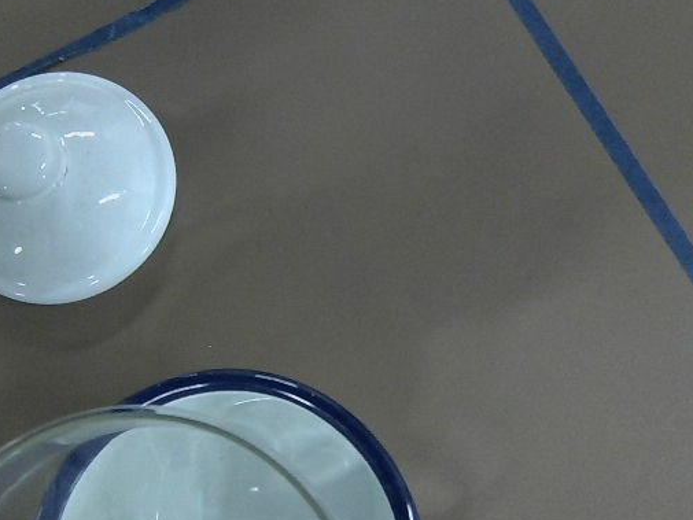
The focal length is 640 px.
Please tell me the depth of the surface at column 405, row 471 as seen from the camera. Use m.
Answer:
About 0.269 m.
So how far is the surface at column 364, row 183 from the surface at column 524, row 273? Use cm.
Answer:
Approximately 8.2 cm.
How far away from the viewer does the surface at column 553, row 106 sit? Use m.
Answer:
It's 0.301 m away.
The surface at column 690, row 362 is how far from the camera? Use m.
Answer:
Approximately 0.279 m.
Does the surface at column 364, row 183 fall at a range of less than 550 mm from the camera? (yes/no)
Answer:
yes
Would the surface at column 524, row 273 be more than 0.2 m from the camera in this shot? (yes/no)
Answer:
yes
